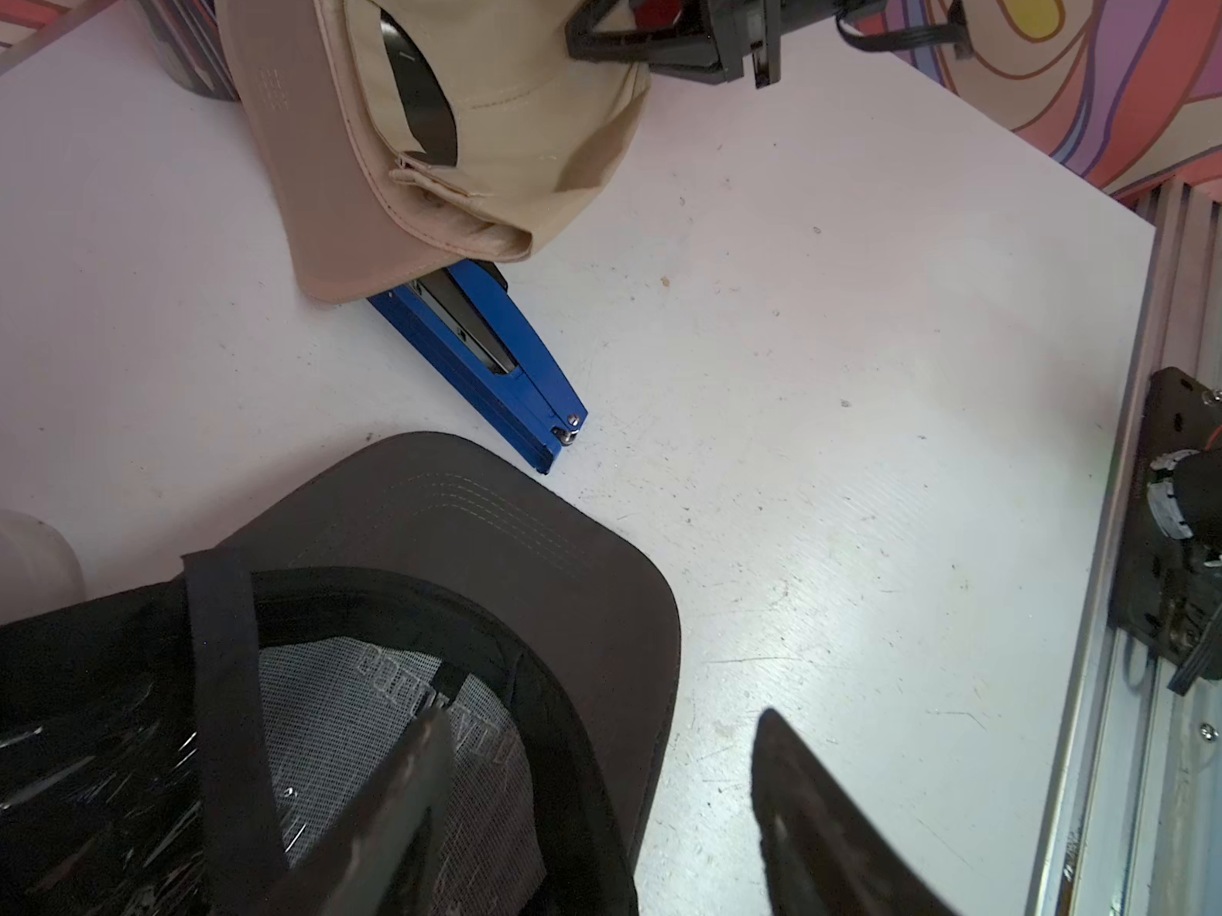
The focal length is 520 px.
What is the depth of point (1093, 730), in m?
0.292
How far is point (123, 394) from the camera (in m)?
0.263
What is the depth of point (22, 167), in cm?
29.0
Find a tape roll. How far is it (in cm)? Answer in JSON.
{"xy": [1, 560], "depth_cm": 19.9}
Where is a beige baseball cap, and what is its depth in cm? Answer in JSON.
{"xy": [388, 212], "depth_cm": 25.5}
